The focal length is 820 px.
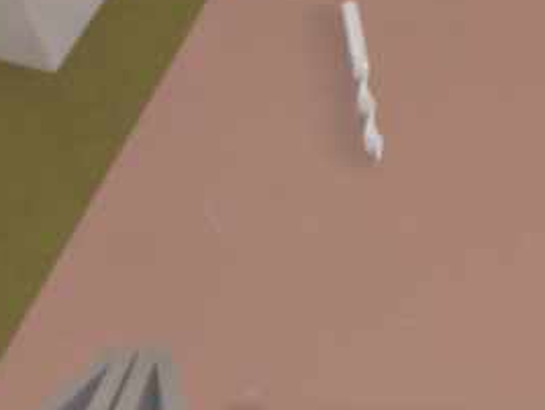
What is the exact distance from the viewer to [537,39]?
0.970 ft

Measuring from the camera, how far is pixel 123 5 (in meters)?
1.670

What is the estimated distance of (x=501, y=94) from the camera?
0.283 metres

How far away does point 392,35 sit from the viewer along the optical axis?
0.303 meters

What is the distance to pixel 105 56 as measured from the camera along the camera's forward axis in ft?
5.241
